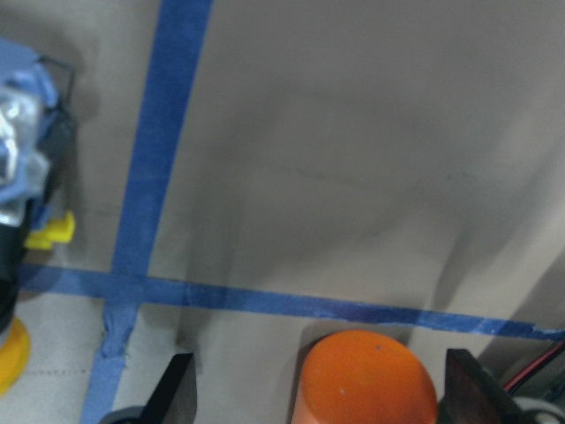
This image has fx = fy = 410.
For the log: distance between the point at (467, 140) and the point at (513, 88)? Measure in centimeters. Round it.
Just about 2 cm.
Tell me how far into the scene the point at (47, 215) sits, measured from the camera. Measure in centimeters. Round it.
9 cm, roughly.
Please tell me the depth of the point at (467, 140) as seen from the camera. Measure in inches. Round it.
5 in, roughly.
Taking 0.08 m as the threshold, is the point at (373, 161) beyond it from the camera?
yep
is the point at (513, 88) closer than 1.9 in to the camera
nope
